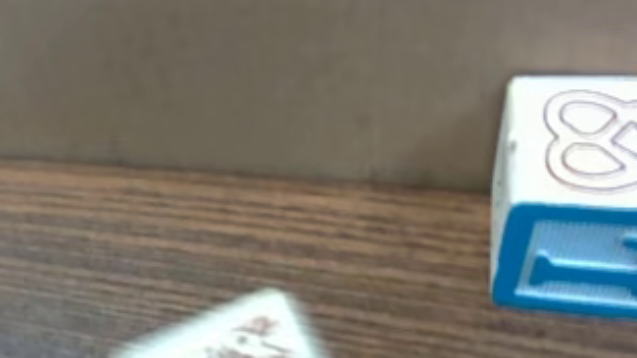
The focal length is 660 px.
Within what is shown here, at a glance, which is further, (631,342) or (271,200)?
(271,200)

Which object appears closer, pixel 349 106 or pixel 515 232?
pixel 515 232

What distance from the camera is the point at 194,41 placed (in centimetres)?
14.1

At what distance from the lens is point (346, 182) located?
158 millimetres

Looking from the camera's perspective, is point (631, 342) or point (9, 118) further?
point (9, 118)

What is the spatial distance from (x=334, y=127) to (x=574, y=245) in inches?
2.21

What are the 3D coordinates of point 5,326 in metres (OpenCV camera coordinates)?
(-0.071, 0.033, 0.140)

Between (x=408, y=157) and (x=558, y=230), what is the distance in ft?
0.15

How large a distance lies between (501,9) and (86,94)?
9.5 centimetres

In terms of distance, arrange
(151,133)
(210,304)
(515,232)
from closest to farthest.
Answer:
(515,232) < (210,304) < (151,133)

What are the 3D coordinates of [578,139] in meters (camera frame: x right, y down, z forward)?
(0.042, -0.006, 0.118)

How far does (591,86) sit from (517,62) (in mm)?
13

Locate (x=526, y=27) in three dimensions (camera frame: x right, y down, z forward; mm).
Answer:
(36, -26, 126)

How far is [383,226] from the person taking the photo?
14.9 cm

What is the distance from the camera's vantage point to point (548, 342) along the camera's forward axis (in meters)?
0.13

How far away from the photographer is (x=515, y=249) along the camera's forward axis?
0.12 meters

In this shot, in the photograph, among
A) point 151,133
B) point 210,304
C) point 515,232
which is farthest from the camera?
point 151,133

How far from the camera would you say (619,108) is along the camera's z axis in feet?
0.40

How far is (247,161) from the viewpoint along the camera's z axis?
0.532 ft

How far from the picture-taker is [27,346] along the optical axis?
0.14m

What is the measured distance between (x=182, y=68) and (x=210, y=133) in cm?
1.9

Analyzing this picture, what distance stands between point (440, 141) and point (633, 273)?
0.151ft

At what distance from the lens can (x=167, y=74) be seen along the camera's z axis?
0.489 feet
